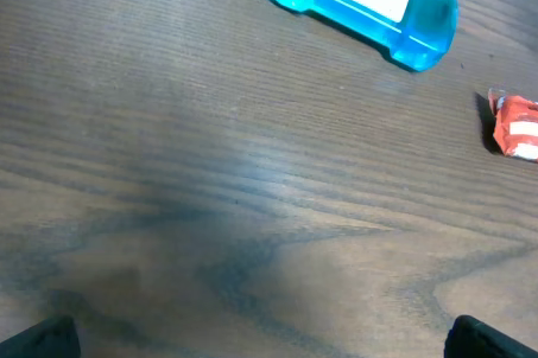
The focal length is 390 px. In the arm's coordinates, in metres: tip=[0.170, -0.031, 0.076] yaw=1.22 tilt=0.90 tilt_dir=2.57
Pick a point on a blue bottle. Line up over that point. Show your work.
Blue bottle: at (400, 16)
Going straight down, the gripper lands at: (203, 352)
Gap right in the image ≈ 0.110 m
Gap up in the image ≈ 0.204 m
Image right, in the arm's axes = (cos(yaw), sin(yaw)) = (cos(1.22), sin(1.22)) = (0.344, 0.939)
Image up, in the arm's axes = (-sin(yaw), cos(yaw)) = (-0.939, 0.344)
Move = gap right × image right + gap up × image up = 0.110 × (0.344, 0.939) + 0.204 × (-0.939, 0.344) = (-0.154, 0.173) m
Goal = tip + move = (0.170, -0.031) + (-0.154, 0.173) = (0.016, 0.142) m
Distance to move = √((-0.154)² + 0.173²) = 0.232 m
Lined up already (within 0.02 m)? 0.232 ≥ 0.02, so no
